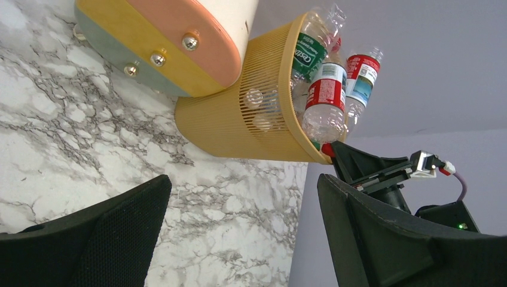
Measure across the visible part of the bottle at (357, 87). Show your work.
Real size ~ 16.8 cm
Opposite edges: (346, 132), (368, 46)
Apparent size = sqrt((368 - 346)**2 + (132 - 46)**2) = 89 px
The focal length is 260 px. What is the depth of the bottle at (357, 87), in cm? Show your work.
Distance = focal length * real size / apparent size = 260 * 16.8 / 89 = 49.1 cm
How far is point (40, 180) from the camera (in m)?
0.375
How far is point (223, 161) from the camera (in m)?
0.683
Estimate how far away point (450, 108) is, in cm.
77.6
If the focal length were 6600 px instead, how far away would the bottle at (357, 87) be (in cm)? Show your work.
Distance = focal length * real size / apparent size = 6600 * 16.8 / 89 = 1245.8 cm
